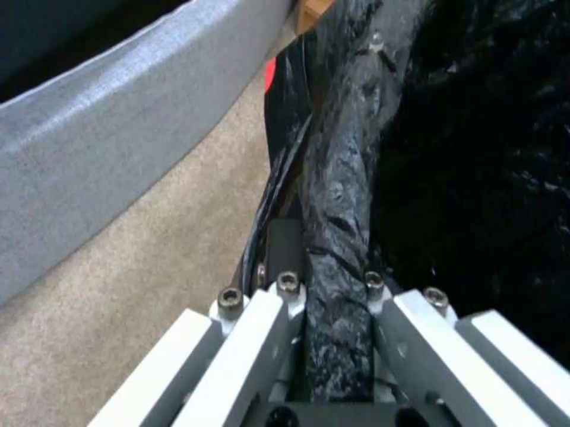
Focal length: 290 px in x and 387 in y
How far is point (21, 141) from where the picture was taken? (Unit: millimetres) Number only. 303
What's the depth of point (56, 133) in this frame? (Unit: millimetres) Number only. 325
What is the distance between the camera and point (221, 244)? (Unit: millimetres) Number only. 490
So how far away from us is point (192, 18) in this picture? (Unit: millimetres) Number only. 428
